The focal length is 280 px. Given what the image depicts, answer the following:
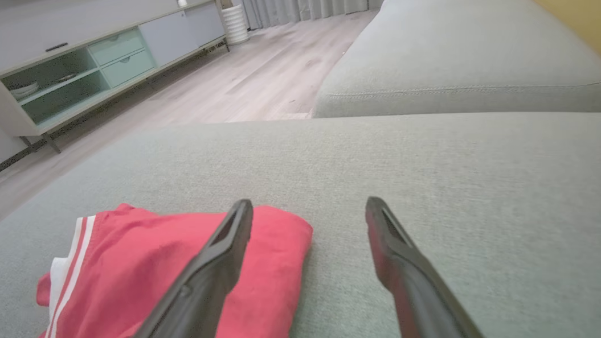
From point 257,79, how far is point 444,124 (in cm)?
185.6

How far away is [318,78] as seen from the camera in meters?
1.771

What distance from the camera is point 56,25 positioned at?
194.8 centimetres

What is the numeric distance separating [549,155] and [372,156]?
0.534ft

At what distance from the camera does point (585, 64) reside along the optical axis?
0.469 metres

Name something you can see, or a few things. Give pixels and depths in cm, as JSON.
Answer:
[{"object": "garment", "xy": [127, 287], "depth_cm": 18.1}]

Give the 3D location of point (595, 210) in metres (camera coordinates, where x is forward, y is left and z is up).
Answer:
(0.191, -0.216, -0.030)

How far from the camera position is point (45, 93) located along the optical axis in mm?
1699

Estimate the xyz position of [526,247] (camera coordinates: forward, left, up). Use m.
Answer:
(0.181, -0.152, -0.053)

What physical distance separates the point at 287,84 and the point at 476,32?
1256 mm

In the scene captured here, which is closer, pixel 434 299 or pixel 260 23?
pixel 434 299

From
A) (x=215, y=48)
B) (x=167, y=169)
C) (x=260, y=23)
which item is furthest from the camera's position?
(x=260, y=23)

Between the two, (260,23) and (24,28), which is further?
(260,23)

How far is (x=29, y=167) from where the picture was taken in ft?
5.496

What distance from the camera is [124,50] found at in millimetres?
2079

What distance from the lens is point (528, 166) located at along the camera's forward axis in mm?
243

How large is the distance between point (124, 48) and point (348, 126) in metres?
2.311

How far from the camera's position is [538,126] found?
0.299 meters
